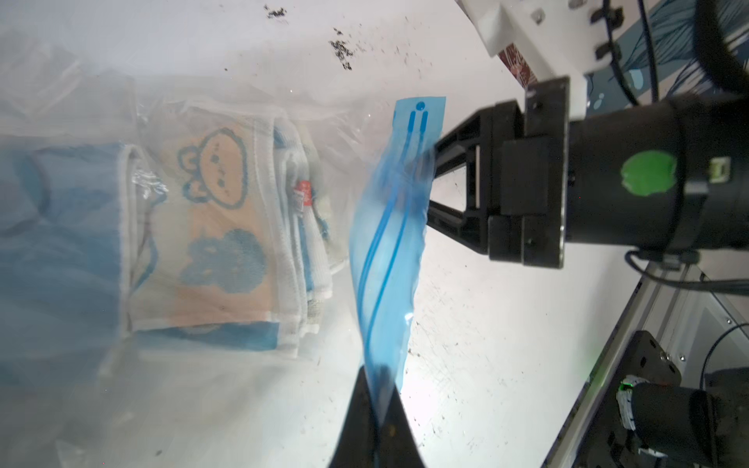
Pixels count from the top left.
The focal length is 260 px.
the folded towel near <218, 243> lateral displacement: left: 5.2 inches
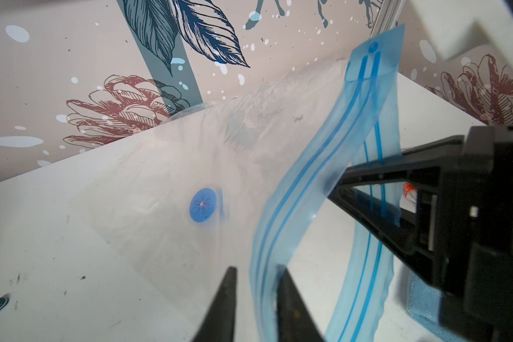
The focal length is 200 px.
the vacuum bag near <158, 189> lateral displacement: left: 7.1 inches
